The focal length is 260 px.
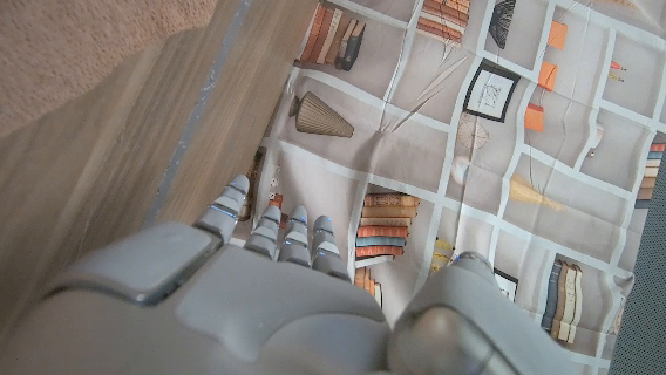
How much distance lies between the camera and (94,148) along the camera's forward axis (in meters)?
0.14

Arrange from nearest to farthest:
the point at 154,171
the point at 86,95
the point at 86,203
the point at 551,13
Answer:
the point at 86,95 → the point at 86,203 → the point at 154,171 → the point at 551,13

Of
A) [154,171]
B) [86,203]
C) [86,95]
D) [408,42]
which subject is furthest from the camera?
[408,42]

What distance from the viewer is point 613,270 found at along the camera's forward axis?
59.8cm

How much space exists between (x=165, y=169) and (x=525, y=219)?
65.6cm

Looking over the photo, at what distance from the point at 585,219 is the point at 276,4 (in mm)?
733

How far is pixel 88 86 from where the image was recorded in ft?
0.41

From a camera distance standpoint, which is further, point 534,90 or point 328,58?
point 534,90

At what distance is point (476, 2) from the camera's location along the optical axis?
0.60 metres

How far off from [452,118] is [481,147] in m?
0.08

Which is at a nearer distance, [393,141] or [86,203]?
[86,203]

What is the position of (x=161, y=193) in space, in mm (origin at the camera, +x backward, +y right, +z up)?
(-224, -152, -6)

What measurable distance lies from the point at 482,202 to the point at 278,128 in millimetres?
429

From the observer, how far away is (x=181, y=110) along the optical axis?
21.1 cm

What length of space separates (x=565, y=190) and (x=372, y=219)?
1.426 feet

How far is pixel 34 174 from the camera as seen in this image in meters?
0.12

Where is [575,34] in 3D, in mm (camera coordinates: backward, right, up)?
(-630, 543, 317)

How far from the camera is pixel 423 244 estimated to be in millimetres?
513

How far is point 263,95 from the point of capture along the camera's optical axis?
411 mm

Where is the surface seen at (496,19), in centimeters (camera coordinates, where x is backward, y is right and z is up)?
(-60.6, 35.6, 33.8)

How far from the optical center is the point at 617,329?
0.57m

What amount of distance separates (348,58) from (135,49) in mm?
458

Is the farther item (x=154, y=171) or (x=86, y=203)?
(x=154, y=171)
